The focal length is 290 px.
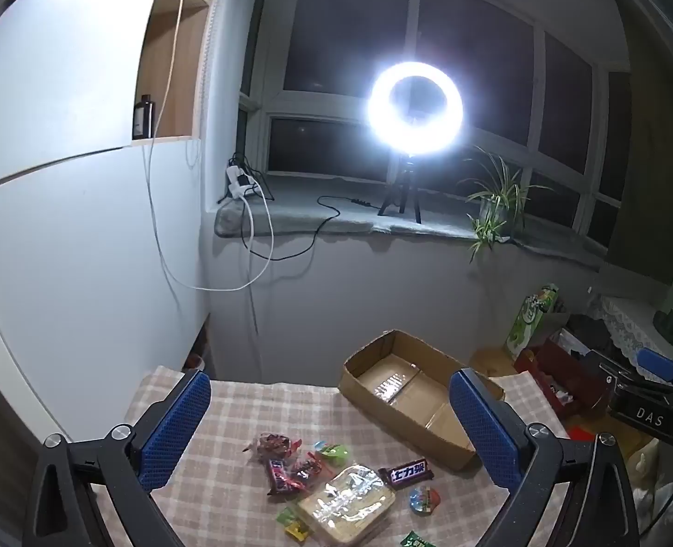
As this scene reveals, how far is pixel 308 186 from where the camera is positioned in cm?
113.8

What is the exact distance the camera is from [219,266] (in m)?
0.773

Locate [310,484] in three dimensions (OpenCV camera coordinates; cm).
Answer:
(-3.1, 25.9, 28.0)

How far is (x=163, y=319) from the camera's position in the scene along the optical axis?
509mm

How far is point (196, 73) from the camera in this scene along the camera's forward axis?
0.507m

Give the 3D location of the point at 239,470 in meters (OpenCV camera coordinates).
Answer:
(-0.132, 0.267, 0.304)

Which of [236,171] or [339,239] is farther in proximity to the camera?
[236,171]

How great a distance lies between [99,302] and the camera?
0.955 feet

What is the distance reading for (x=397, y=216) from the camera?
0.830 m

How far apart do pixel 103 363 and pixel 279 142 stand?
132.7cm

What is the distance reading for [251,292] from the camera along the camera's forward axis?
2.682 ft

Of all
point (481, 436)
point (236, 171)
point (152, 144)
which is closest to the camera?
point (481, 436)

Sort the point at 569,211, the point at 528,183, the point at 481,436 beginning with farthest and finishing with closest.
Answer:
the point at 569,211, the point at 528,183, the point at 481,436

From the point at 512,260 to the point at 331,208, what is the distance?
627mm

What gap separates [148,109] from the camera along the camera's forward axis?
47.2cm

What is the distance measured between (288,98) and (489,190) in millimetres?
1025

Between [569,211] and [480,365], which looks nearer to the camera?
[480,365]

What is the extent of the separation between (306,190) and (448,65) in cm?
111.5

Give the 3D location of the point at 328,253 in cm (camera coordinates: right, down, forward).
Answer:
(-2.2, -5.4, 78.4)

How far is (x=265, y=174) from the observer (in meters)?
1.347

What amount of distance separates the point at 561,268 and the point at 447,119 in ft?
2.366

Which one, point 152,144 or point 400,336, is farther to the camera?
point 400,336

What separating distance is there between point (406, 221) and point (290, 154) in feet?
2.857
